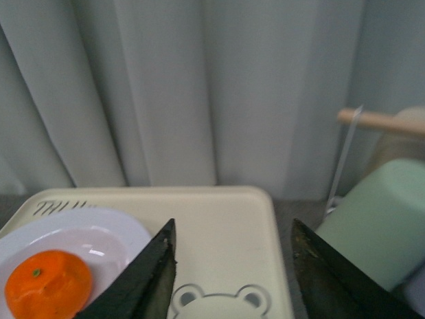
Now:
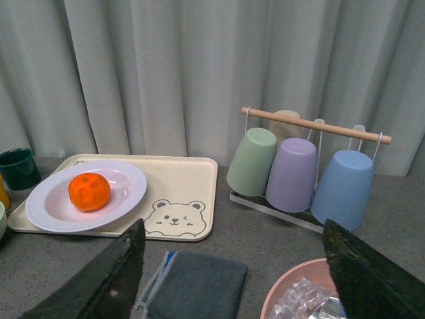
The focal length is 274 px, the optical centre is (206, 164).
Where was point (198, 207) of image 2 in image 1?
[257, 302]
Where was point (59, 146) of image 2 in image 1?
[16, 179]
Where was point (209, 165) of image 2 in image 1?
[257, 199]
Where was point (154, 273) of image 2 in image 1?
out of view
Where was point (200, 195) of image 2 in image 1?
[254, 270]
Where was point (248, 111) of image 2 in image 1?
[355, 117]
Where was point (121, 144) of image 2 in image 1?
[111, 174]
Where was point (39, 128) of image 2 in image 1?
out of view
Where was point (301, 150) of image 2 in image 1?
out of view
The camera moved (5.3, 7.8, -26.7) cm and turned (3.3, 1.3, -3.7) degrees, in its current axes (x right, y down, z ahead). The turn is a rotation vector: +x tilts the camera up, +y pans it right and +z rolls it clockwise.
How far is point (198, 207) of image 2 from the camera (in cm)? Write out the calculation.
In image 1: (257, 302)
Lens distortion: small
Without the rotation = (257, 302) rotated by (-3.3, -1.3, 3.7) degrees = (242, 325)
Shift in y = 325 - 207 = 118 px
Pixels from centre = 325 - 164 = 161 px
Depth = (focal length * move down - pixels from centre * move ahead) / shift = (274 * 7.8 - 161 * (-26.7)) / 118 = (2137.2 - (-4298.7)) / 118 = 6435.9 / 118 = 54.5 cm
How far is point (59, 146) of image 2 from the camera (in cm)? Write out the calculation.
In image 1: (16, 179)
Lens distortion: small
Without the rotation = (16, 179) rotated by (-3.3, -1.3, 3.7) degrees = (5, 182)
Shift in x = 5 - 59 = -54 px
Pixels from centre = 5 - 206 = -201 px
Depth = (focal length * move right - pixels from centre * move ahead) / shift = (274 * 5.3 - (-201) * (-26.7)) / (-54) = (1452.2 - 5366.7) / (-54) = -3914.5 / (-54) = 72.5 cm
